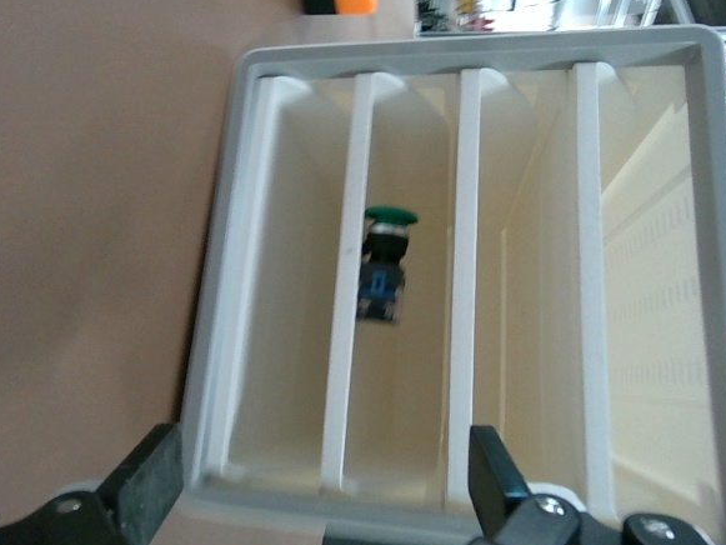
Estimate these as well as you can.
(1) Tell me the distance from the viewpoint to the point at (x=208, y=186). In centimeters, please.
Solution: It's roughly 29.7 cm from the lens.
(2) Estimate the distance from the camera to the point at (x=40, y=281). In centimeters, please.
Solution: The point at (x=40, y=281) sits about 18.0 cm away.
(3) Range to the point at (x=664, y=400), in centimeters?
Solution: Depth: 30.9 cm.
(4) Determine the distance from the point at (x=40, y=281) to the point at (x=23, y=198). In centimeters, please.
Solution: About 3.2 cm.
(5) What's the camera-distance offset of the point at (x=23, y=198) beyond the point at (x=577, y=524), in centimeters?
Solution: The point at (x=23, y=198) sits 7.0 cm further back.
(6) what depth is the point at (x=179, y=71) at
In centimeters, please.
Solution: 25.8 cm or so.
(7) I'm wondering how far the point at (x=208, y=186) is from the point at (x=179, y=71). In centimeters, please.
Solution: I'd say 6.8 cm.
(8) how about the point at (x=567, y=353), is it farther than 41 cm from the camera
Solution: no
